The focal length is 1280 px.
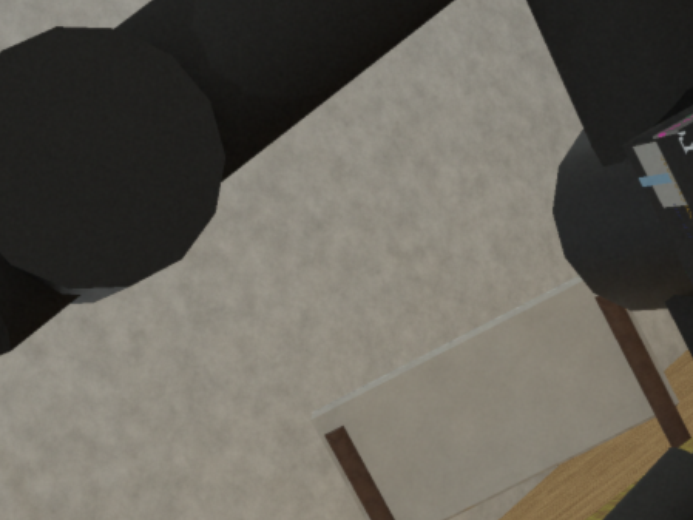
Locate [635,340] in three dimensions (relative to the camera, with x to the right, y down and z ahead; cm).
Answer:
(35.5, 9.8, 156.2)

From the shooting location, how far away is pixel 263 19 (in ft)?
1.685

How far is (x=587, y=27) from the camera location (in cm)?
54.6

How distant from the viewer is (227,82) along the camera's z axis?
0.513 m

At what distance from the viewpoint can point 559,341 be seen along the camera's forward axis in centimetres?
158.0

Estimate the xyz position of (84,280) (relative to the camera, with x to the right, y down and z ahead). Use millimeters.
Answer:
(-98, 8, 484)

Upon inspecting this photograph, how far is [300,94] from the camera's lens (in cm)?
53.0

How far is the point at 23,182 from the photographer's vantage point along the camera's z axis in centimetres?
48.1

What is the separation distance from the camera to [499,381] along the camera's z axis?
62.67 inches

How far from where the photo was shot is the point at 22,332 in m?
0.504

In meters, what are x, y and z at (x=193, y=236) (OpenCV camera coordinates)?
(-0.059, -0.009, 0.499)

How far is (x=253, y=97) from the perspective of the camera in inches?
20.43
